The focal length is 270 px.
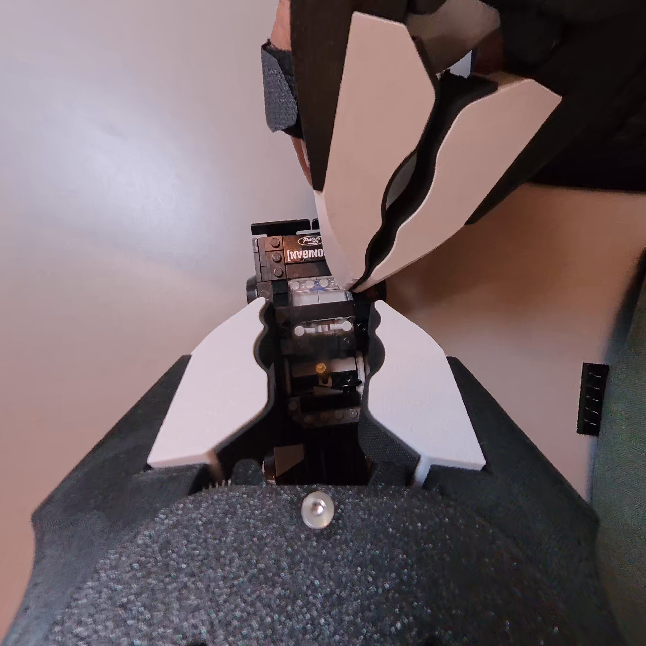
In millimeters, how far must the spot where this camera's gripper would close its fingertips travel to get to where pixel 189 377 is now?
78

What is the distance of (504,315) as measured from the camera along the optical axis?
18.3 centimetres

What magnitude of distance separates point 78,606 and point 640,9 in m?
0.160

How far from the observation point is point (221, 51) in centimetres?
17.0

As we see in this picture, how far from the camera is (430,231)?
105 mm

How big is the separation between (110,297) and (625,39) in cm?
23.4

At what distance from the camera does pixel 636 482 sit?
0.510ft

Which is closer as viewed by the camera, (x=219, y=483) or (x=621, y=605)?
(x=219, y=483)

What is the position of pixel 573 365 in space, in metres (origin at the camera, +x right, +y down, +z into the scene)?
(0.172, 0.029, 0.186)

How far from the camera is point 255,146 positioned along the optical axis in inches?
6.76

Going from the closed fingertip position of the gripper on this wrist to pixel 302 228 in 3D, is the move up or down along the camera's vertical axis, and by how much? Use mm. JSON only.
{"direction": "up", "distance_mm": 43}

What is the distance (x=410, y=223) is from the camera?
101mm

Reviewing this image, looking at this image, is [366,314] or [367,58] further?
[366,314]

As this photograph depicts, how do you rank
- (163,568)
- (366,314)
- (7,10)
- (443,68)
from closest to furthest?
(163,568) → (443,68) → (366,314) → (7,10)

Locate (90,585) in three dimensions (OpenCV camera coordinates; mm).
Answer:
(-34, 39, 40)

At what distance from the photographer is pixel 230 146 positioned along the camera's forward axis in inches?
6.72

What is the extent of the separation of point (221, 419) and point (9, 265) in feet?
0.636

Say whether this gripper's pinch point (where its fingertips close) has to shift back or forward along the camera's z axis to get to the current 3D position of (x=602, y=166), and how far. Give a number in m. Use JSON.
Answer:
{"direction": "forward", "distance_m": 0.027}

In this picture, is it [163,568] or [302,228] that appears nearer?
[163,568]

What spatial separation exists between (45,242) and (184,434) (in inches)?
7.14

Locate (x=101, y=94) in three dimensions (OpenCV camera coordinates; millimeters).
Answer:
(-135, -139, 165)

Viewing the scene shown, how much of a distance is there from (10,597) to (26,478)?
0.070 meters

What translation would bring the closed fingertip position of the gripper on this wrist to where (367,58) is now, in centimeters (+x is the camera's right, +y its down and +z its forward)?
(1.2, -5.6, -7.7)

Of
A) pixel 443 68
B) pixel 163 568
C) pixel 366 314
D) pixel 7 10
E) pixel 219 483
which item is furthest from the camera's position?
pixel 7 10

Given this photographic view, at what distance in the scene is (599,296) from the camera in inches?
7.38

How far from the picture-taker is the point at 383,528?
47 mm
